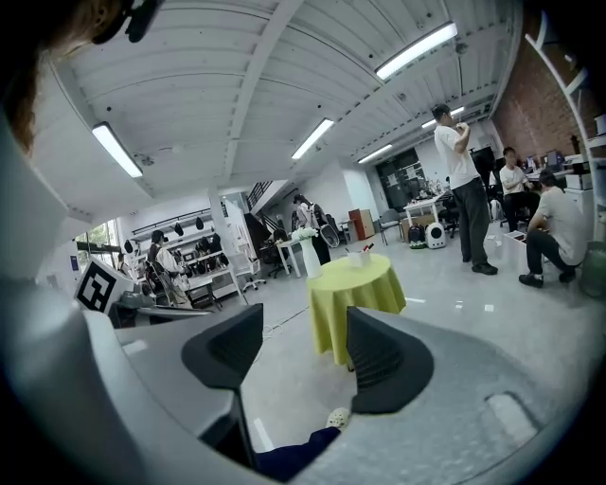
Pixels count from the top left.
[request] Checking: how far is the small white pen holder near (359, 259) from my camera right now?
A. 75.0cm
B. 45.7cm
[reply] A
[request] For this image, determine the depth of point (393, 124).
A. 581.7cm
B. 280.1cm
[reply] B
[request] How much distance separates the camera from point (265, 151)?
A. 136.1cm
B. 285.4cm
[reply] B
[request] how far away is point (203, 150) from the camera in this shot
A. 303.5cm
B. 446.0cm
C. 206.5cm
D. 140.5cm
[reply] C
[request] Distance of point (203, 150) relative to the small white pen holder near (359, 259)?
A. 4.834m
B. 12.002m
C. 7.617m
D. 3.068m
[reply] D
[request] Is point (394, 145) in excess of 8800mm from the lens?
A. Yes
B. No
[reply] B
